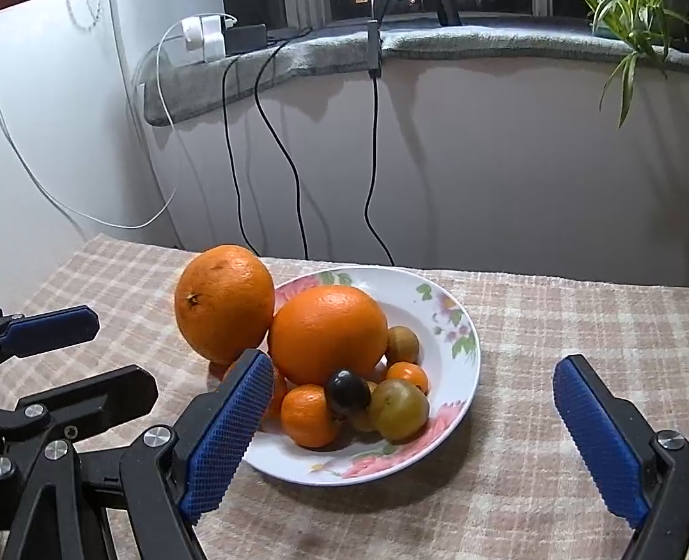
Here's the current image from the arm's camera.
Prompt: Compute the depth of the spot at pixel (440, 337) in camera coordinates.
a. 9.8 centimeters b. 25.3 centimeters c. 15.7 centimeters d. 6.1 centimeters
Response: b

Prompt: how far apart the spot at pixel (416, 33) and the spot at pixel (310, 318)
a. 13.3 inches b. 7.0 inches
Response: a

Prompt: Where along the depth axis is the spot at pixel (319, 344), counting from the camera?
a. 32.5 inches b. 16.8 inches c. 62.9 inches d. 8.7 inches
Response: d

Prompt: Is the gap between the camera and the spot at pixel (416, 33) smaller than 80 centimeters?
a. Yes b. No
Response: a

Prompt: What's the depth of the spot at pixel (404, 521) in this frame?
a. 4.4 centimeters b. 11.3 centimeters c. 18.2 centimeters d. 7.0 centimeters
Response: c

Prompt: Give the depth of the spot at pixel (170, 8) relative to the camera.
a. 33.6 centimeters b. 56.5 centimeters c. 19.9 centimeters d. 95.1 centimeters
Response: b

